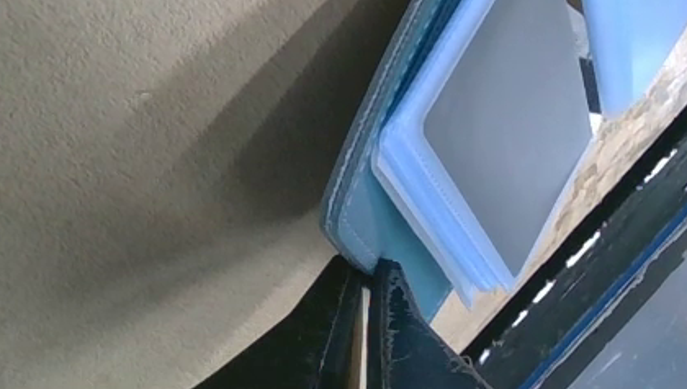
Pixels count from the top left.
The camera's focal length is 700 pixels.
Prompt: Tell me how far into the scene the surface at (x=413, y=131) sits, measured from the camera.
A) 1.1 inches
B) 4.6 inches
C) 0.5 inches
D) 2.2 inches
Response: B

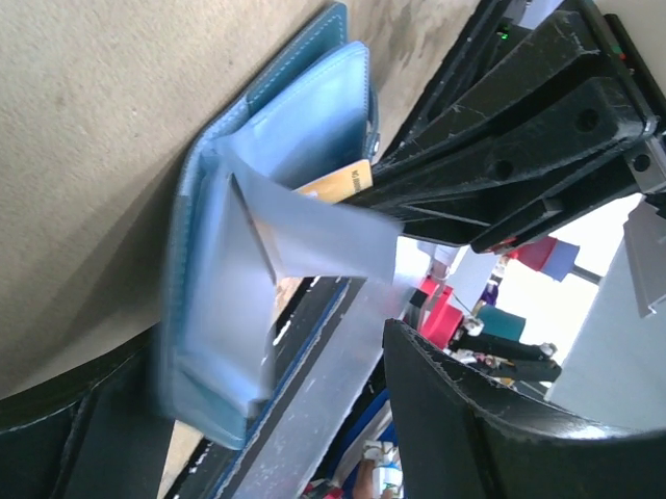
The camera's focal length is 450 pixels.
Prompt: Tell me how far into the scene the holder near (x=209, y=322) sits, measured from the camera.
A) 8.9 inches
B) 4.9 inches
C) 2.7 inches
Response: B

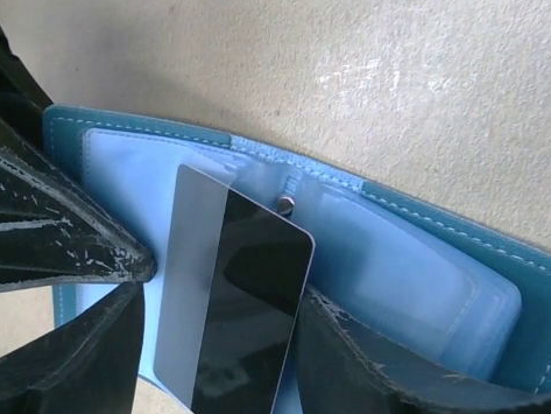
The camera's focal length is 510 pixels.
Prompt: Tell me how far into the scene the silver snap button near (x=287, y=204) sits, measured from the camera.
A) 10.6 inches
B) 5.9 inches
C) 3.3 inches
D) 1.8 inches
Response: B

